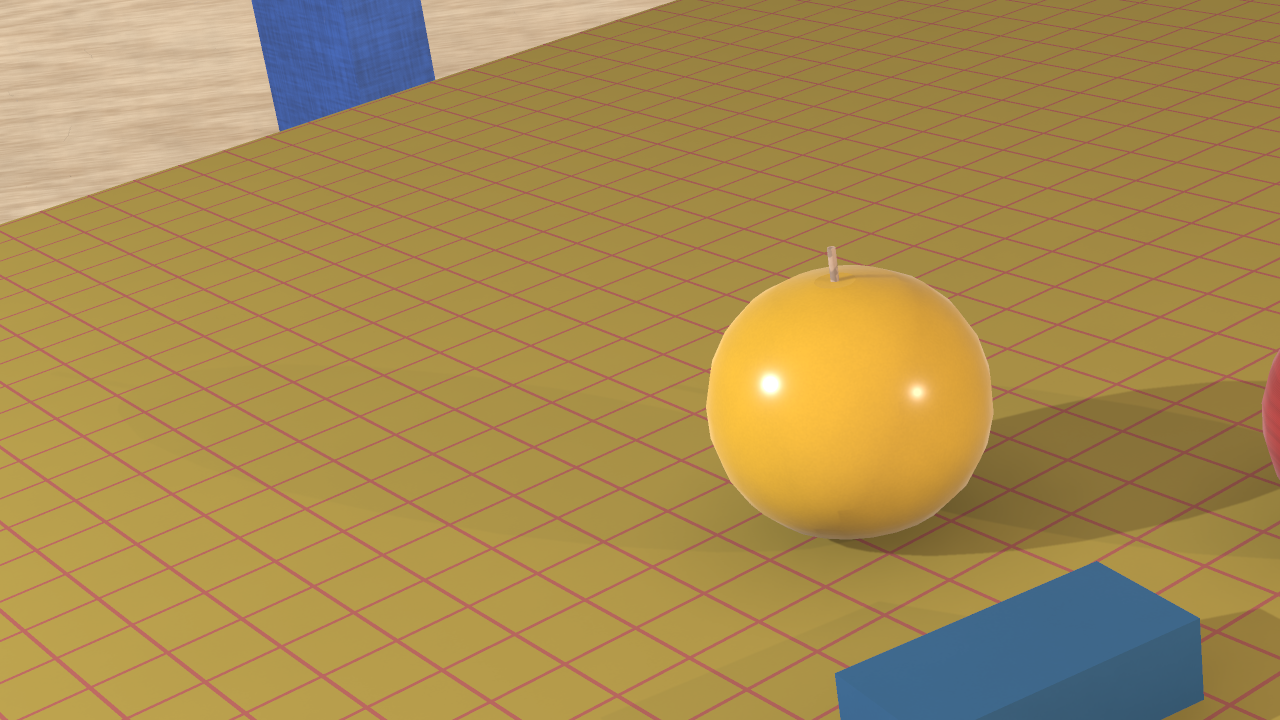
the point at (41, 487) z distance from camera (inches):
30.9
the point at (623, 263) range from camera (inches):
35.7
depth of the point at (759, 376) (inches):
24.9
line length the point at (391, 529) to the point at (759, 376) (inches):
5.9
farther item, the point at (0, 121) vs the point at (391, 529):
point at (0, 121)
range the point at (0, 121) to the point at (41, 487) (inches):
88.9
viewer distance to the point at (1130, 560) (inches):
24.9
